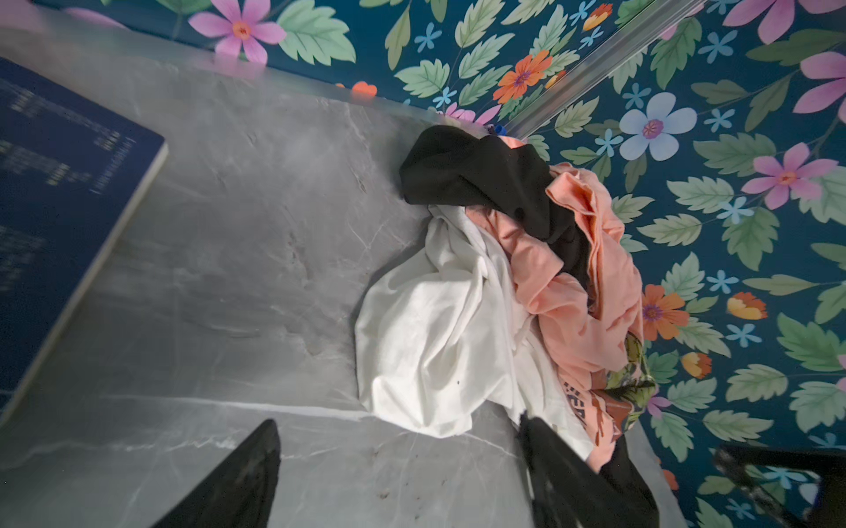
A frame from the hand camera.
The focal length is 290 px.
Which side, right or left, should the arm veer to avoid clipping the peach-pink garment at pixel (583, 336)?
left
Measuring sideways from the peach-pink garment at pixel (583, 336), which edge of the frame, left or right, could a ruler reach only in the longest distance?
left
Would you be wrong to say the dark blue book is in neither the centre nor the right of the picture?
no
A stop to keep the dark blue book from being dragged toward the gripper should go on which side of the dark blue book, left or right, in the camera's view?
right
